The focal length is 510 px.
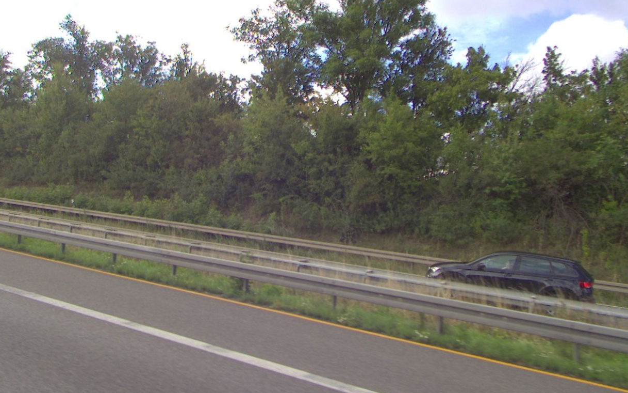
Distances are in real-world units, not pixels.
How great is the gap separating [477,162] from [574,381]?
815 inches

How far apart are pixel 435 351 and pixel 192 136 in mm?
28664

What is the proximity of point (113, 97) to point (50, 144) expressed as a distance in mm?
8036

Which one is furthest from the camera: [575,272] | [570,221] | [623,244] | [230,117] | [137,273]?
[230,117]

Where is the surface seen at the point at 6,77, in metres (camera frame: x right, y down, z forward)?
(-41.68, -15.64, 65.32)

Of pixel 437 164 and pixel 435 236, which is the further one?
pixel 437 164

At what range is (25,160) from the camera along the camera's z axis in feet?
125

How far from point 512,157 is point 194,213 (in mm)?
16409

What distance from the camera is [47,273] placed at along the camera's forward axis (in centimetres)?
980

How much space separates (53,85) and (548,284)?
40006 mm

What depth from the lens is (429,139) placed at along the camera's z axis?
94.9 ft

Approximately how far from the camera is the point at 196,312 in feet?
26.3

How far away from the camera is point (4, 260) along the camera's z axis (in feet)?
35.5

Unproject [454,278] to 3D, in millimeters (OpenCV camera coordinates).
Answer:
(3387, 1932, 12929)

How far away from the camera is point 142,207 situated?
3019 cm

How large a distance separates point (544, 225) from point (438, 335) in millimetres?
18321

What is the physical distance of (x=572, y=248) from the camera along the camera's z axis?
23.6m

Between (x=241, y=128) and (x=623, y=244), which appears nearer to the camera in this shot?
(x=623, y=244)

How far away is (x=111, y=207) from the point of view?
3069cm

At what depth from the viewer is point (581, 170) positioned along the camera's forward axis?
24.8m

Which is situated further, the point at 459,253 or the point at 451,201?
the point at 451,201

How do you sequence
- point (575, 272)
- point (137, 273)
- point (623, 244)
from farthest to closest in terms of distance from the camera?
point (623, 244), point (575, 272), point (137, 273)

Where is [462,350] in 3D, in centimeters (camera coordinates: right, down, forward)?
(235, 238, 840)
